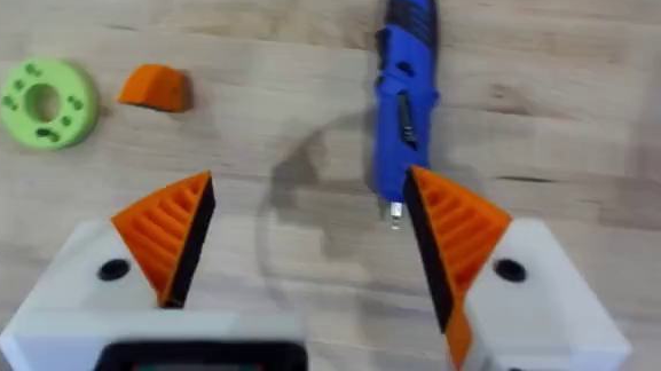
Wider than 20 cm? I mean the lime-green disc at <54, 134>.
no
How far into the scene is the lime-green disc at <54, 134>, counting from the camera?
15.8 in
